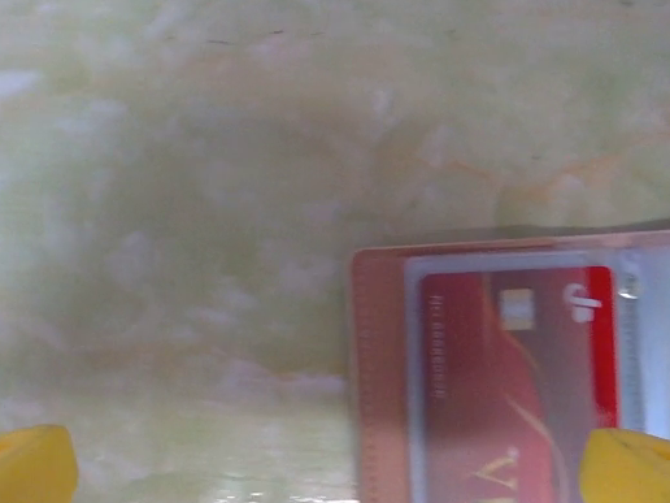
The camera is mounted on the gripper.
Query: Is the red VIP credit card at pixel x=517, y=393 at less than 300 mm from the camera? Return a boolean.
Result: true
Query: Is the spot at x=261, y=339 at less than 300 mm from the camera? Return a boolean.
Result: true
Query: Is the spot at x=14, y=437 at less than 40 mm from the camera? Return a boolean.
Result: false
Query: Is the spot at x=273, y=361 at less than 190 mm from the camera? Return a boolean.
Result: true
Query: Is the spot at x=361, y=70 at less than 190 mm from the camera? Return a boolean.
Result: true
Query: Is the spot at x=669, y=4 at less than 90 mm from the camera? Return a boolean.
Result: false
